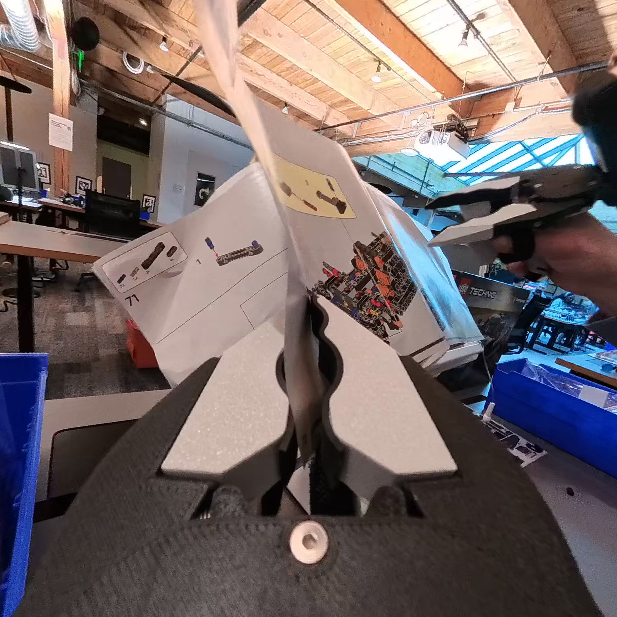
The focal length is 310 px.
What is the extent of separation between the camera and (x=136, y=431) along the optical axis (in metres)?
0.070

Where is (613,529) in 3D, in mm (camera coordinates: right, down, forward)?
(382, 278, 359)

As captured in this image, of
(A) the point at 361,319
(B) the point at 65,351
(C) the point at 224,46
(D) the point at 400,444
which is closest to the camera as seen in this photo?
(D) the point at 400,444

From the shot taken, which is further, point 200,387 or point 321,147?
point 321,147

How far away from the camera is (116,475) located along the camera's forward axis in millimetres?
61

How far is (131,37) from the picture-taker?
5.133 m

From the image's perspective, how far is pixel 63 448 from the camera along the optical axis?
296 millimetres

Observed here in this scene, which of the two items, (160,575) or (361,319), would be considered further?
(361,319)

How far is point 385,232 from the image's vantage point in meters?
0.257

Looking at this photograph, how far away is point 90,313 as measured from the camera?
264.8cm

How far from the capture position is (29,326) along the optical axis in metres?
1.458

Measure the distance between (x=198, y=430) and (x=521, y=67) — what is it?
17.654 feet

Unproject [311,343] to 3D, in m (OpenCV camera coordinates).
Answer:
(0.001, 0.015, 0.125)

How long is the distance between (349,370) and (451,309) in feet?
1.028

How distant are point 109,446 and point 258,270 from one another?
0.260 m

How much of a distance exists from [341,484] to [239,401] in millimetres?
222

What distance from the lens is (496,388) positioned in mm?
613

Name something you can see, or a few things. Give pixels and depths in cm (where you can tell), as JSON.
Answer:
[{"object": "grey table", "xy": [597, 538], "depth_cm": 33.9}, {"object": "Lego box", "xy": [495, 293], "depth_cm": 63.9}, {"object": "Lego instruction booklet", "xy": [223, 265], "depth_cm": 22.4}, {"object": "sticker sheet", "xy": [515, 443]}]
